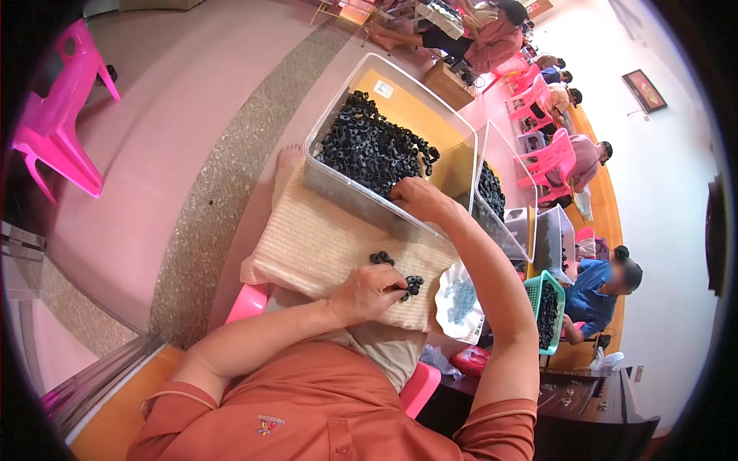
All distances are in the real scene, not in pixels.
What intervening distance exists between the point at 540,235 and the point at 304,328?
1023 millimetres

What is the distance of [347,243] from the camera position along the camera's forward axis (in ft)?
1.413

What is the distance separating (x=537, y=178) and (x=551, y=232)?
1.474m

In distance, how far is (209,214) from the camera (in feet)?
2.443

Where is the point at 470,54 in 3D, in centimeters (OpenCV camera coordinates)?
(83.1, -139.4, 129.1)

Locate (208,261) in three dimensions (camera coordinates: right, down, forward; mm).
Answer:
(-559, 97, 717)

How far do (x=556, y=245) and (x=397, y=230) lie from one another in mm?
747

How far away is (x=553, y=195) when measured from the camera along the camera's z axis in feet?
6.127

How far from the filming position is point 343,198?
411 millimetres

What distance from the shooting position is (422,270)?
19.77 inches

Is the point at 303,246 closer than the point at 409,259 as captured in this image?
Yes

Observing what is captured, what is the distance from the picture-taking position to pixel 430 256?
51.9 centimetres

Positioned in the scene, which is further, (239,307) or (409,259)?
(409,259)

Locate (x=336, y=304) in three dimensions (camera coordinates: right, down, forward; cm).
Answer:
(-4.0, 10.1, 32.9)

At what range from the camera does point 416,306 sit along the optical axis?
0.479 metres

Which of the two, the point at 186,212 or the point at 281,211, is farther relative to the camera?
the point at 186,212

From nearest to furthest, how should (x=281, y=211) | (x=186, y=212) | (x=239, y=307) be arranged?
(x=239, y=307)
(x=281, y=211)
(x=186, y=212)

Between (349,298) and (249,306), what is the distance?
0.560ft

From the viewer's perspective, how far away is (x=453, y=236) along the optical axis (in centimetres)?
34.6

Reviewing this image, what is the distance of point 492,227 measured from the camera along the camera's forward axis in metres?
0.501

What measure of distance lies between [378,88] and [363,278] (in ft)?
1.654

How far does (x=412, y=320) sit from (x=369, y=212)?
0.801ft

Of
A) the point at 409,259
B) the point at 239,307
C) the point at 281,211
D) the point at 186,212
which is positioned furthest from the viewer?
the point at 186,212
